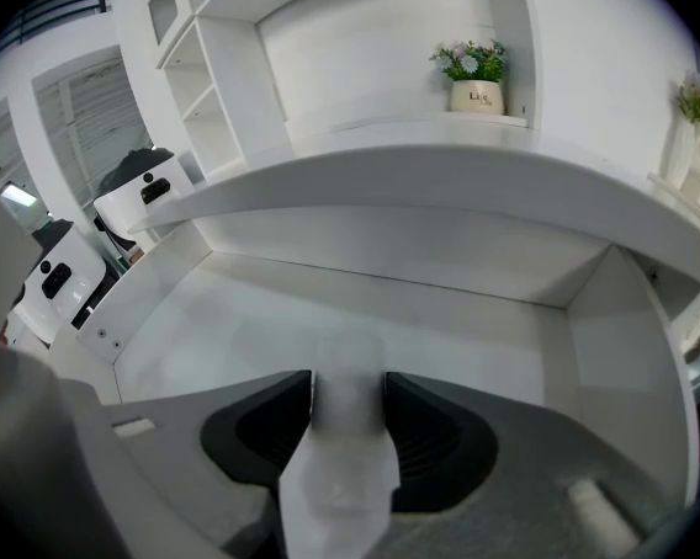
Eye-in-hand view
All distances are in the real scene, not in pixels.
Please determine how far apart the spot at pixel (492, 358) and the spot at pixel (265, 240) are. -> About 25.7 cm apart.
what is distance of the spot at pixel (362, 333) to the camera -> Close to 14.2 cm.
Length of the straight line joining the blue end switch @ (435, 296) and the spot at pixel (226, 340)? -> No blue end switch in view, so I can't say.
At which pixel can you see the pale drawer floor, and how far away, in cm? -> (450, 328), 12.9 cm
